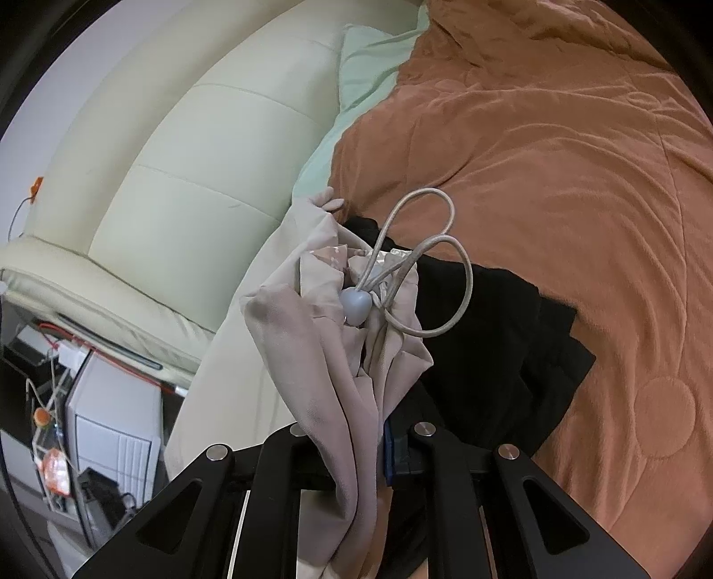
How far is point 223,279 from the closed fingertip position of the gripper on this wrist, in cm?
46.6

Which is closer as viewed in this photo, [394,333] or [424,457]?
[424,457]

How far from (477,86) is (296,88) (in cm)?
39.0

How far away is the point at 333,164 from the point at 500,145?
250mm

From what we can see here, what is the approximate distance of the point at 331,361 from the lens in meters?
0.085

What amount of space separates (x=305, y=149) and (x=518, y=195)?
45.3 cm

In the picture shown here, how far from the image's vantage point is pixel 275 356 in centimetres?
7.4

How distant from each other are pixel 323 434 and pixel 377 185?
0.334 metres

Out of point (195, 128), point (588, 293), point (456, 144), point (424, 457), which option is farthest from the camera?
point (195, 128)

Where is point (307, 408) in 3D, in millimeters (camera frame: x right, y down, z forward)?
(-14, 28, 73)

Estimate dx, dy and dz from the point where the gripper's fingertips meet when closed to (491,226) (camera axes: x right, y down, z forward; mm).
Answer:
(109, -103, 75)

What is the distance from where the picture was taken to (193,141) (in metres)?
0.401

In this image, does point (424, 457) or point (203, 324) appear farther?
point (203, 324)

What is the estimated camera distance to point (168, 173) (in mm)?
396

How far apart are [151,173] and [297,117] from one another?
0.320 metres

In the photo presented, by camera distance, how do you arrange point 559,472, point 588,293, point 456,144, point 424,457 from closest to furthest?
point 424,457 → point 559,472 → point 588,293 → point 456,144

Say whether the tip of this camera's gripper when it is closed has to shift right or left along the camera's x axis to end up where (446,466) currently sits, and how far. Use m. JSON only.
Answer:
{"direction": "right", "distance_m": 0.023}

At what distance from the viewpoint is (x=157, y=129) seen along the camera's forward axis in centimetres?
37.6

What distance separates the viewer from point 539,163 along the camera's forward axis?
18.7 cm

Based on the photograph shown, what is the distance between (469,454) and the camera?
73 millimetres

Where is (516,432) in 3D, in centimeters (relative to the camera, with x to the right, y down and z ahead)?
(8.4, 6.6, 11.9)

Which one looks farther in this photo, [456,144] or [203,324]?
[203,324]

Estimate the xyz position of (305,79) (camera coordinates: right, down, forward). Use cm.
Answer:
(-11.8, -50.1, 44.8)

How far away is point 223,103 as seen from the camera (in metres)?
0.403

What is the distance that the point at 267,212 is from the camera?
0.505 m

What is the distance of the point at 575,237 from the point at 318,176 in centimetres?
43.4

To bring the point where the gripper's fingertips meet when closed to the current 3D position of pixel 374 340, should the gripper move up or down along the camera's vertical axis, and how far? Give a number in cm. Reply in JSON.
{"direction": "up", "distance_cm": 2.5}
